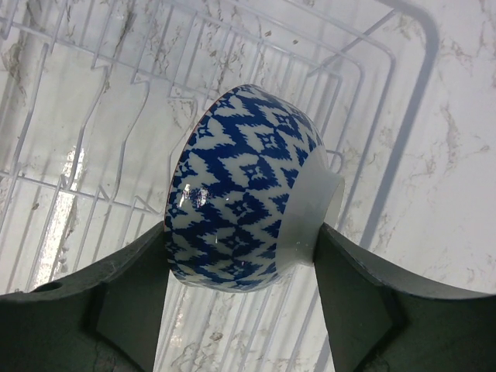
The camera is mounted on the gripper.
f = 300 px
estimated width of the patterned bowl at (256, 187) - 69 mm
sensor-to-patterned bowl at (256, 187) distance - 119 mm
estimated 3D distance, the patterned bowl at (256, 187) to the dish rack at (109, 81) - 207 mm
